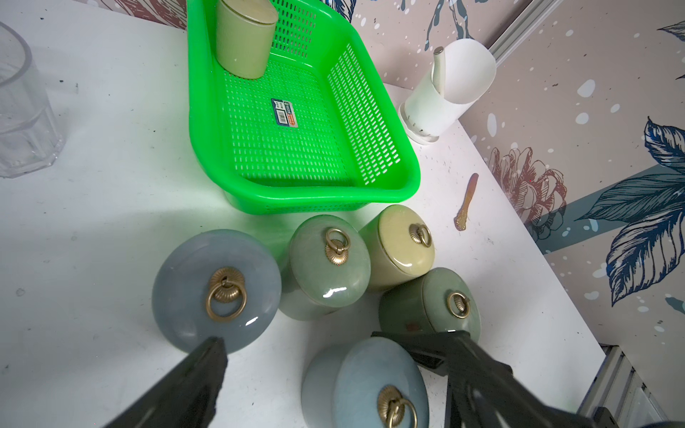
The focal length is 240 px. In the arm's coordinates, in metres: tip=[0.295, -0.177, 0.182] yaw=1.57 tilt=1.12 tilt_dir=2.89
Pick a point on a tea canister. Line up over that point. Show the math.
Tea canister: pixel (217, 281)
Where the gripper would land: (254, 367)
Offset right in the image ~ -0.049 m
Offset up in the image ~ 0.039 m
Image right, in the arm's axes = (cos(yaw), sin(yaw)) = (cos(1.57), sin(1.57)) = (0.001, 1.000)
Image up, in the arm's axes = (-sin(yaw), cos(yaw)) = (-1.000, 0.001)
Move = offset right * image right + offset up * image up = -0.049 * (0.001, 1.000) + 0.039 * (-1.000, 0.001) = (-0.039, -0.049) m
Goal = tip + move = (0.295, -0.177) + (-0.039, -0.049) = (0.256, -0.226) m
Length of the move = sqrt((-0.039)**2 + (-0.049)**2) = 0.063 m
Lined up before the move (within 0.02 m)? 0.063 >= 0.02, so no
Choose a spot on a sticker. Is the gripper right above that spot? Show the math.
Sticker: pixel (284, 112)
Where the gripper would land: (254, 367)
Offset right in the image ~ -0.017 m (as if seen from straight overhead; perspective puts the point's pixel right of the landing spot)
Offset up in the image ~ 0.328 m
Image right, in the arm's axes = (cos(yaw), sin(yaw)) = (cos(1.57), sin(1.57)) = (0.001, 1.000)
Image up, in the arm's axes = (-sin(yaw), cos(yaw)) = (-1.000, 0.001)
Move = offset right * image right + offset up * image up = -0.017 * (0.001, 1.000) + 0.328 * (-1.000, 0.001) = (-0.328, -0.017) m
Goal = tip + move = (0.295, -0.177) + (-0.328, -0.017) = (-0.033, -0.194) m
Length of the move = sqrt((-0.328)**2 + (-0.017)**2) = 0.328 m
Lined up (within 0.02 m)? 0.328 >= 0.02, so no
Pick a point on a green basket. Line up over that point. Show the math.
Green basket: pixel (341, 162)
Where the gripper would land: (254, 367)
Offset right in the image ~ 0.086 m
Offset up in the image ~ 0.269 m
Image right, in the arm's axes = (cos(yaw), sin(yaw)) = (cos(1.57), sin(1.57)) = (0.001, 1.000)
Image up, in the arm's axes = (-sin(yaw), cos(yaw)) = (-1.000, 0.001)
Move = offset right * image right + offset up * image up = 0.086 * (0.001, 1.000) + 0.269 * (-1.000, 0.001) = (-0.269, 0.086) m
Goal = tip + move = (0.295, -0.177) + (-0.269, 0.086) = (0.026, -0.091) m
Length of the move = sqrt((-0.269)**2 + 0.086**2) = 0.282 m
Lined up before the move (within 0.02 m)? 0.282 >= 0.02, so no
